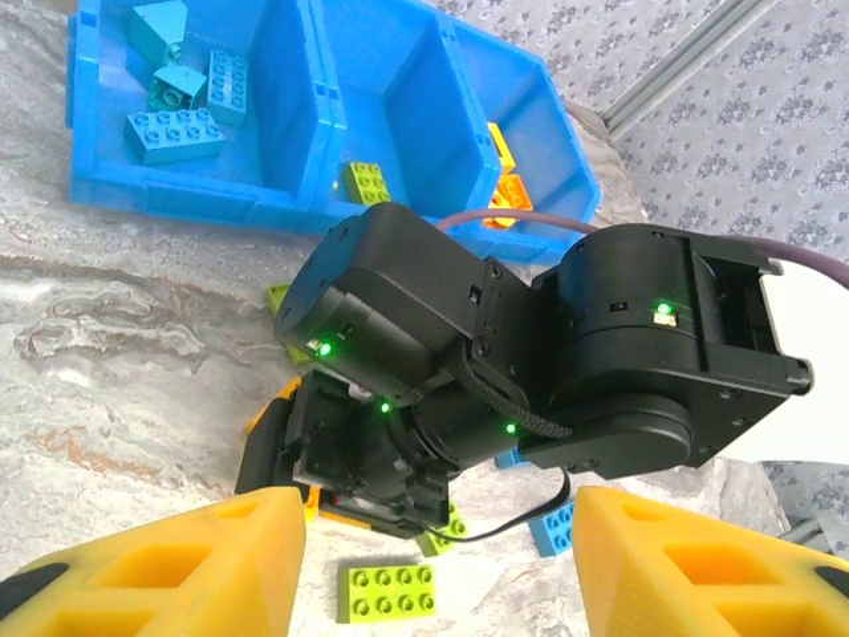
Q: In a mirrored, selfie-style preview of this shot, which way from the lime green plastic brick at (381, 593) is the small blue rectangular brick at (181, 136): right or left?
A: Right
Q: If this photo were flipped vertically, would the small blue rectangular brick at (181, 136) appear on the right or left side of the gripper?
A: Left
